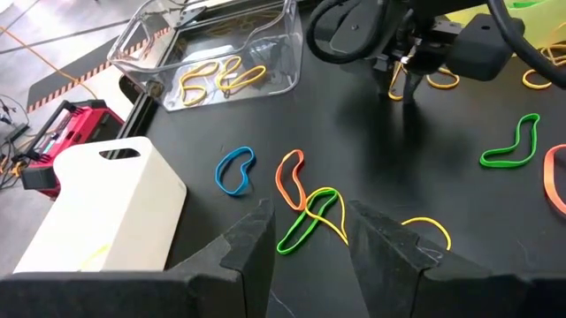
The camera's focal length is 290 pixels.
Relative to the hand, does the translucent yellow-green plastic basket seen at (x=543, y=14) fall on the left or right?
I'm going with right.
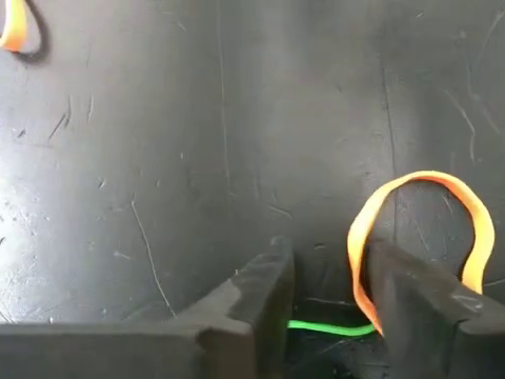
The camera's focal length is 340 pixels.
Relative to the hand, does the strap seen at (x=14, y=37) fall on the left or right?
I'm going with left.
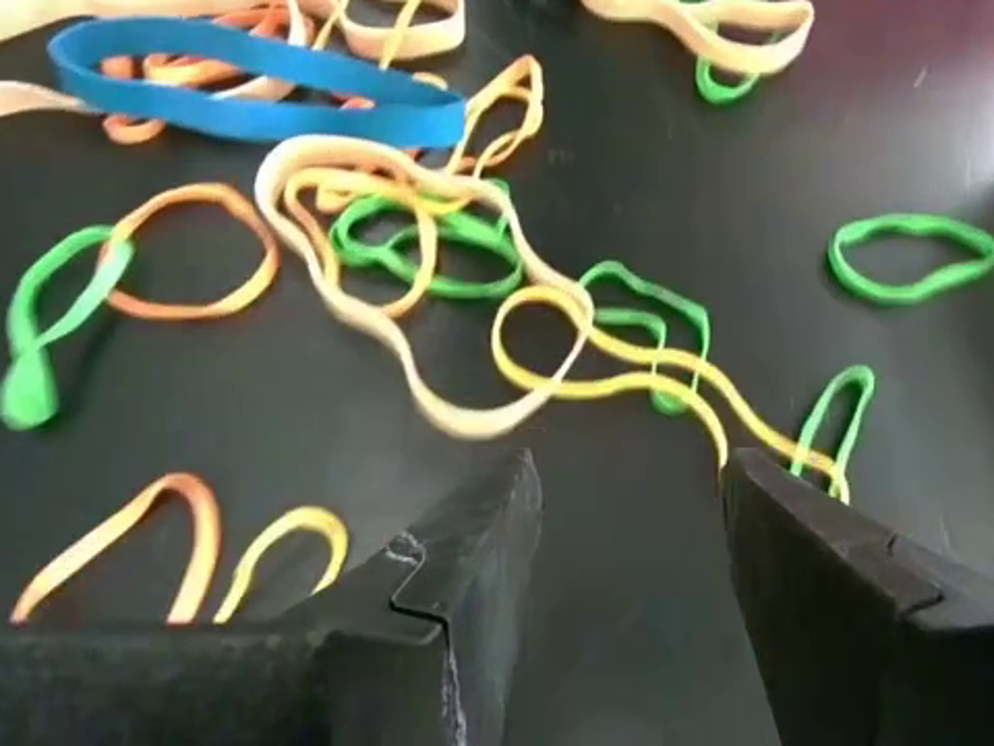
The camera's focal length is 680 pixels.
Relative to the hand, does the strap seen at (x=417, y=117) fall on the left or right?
I'm going with left.
